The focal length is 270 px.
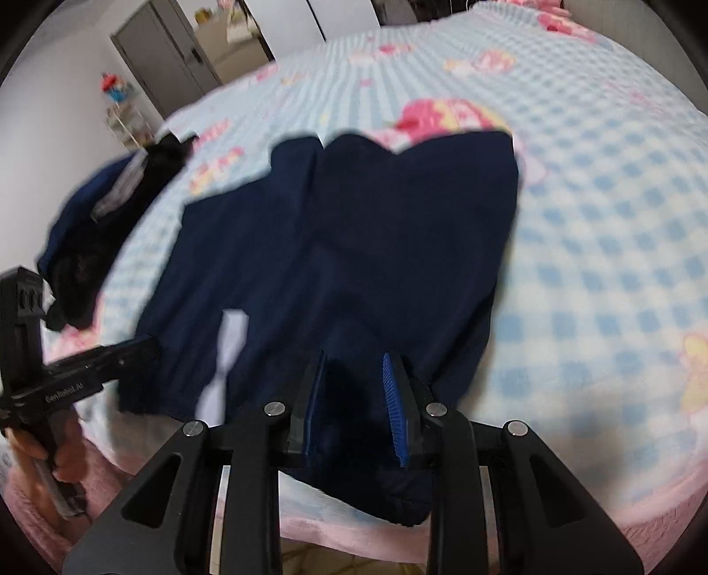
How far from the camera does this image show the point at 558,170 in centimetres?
15.0

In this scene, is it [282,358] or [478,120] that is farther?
[478,120]

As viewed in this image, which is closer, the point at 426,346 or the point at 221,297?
the point at 426,346

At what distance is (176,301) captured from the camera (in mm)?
204

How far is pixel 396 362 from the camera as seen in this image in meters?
0.104

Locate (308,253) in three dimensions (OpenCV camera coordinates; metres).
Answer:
(-0.029, -0.022, 0.177)

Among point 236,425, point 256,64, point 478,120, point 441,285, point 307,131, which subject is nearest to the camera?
point 236,425

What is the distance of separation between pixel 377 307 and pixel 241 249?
130 mm

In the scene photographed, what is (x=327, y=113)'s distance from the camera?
0.343m

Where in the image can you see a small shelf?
(119, 115)

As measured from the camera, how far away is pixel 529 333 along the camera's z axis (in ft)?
0.350

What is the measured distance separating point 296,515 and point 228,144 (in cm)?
56.4

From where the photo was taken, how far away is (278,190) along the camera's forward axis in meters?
0.229

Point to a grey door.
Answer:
[164, 56]

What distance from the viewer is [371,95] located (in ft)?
1.130

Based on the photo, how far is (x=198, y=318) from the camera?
184 mm

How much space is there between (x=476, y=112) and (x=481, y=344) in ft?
0.871

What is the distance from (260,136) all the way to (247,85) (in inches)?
32.07

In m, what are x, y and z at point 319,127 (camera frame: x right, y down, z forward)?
(-0.045, -0.218, 0.321)
